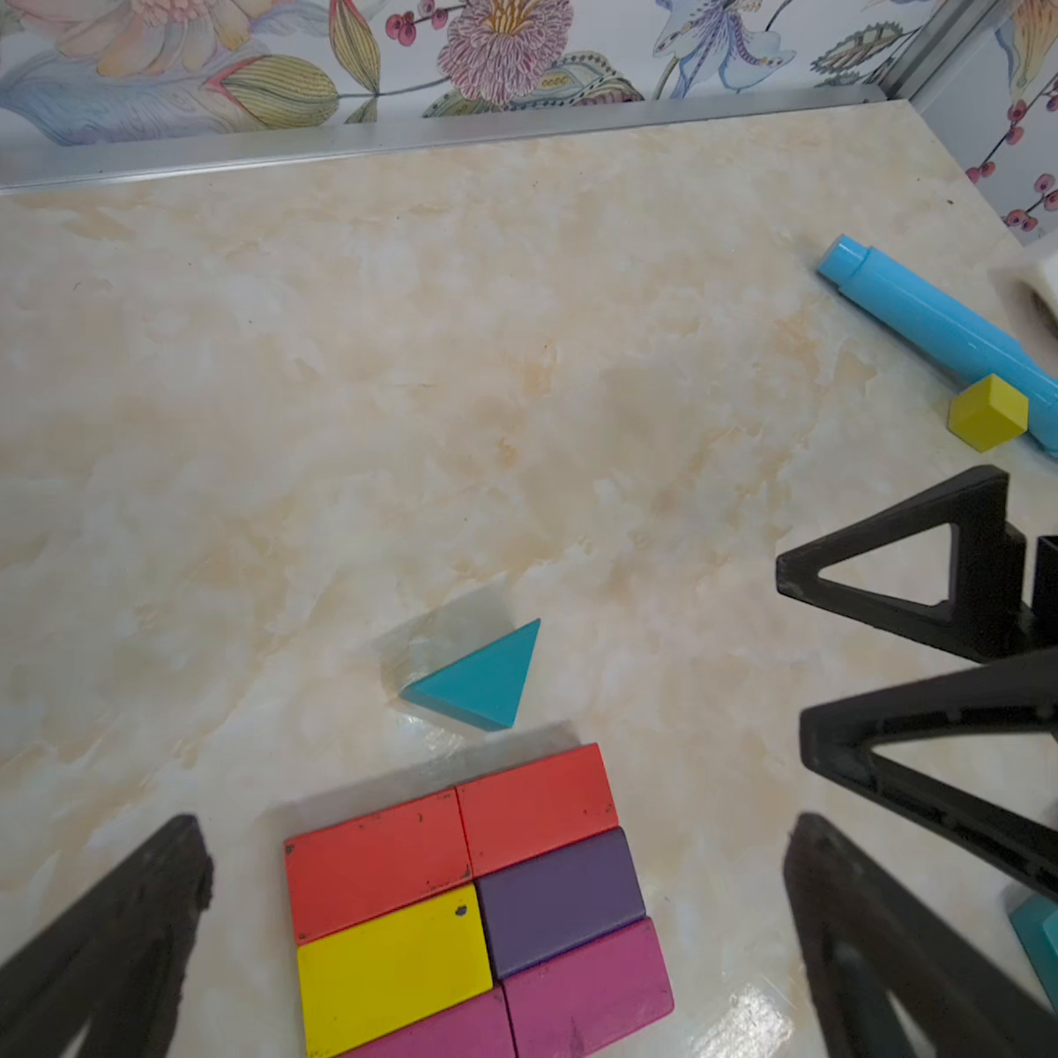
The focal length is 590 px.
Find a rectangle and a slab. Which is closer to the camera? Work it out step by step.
Rectangle: at (405, 964), depth ≈ 19.4 cm
Slab: at (563, 897), depth ≈ 21.5 cm
Compare the depths: 19.4 < 21.5
Answer: rectangle
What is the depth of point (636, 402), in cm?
32.9
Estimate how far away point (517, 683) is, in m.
0.223
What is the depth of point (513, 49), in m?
0.381
